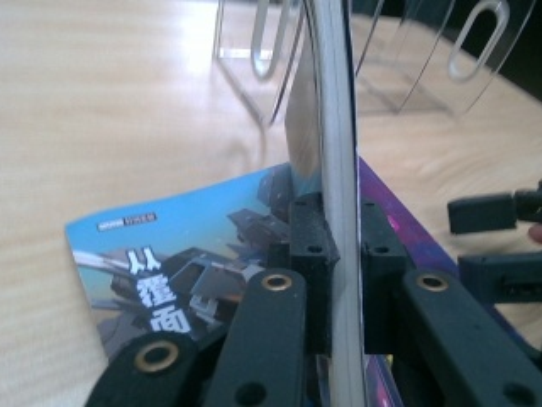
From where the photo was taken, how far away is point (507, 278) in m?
0.16

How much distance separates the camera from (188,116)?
0.934ft

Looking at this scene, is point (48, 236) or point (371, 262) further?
point (48, 236)

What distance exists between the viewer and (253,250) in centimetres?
20.0

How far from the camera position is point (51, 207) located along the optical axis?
19.9cm

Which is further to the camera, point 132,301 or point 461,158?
point 461,158

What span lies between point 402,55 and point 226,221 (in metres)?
0.42

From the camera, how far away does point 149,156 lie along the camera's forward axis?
243 mm

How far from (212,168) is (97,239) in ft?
0.29

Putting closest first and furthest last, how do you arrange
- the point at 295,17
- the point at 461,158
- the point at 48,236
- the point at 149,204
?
the point at 48,236, the point at 149,204, the point at 295,17, the point at 461,158

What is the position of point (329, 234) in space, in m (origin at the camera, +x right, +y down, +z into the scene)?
(0.014, 0.007, 0.086)

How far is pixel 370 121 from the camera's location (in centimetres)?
34.7

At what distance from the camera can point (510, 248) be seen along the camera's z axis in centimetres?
26.1

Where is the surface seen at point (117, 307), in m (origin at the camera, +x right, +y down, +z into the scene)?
(-0.067, 0.046, 0.165)

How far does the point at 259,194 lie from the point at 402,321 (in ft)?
0.54

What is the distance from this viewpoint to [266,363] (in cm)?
5.2

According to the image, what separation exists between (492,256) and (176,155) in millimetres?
196
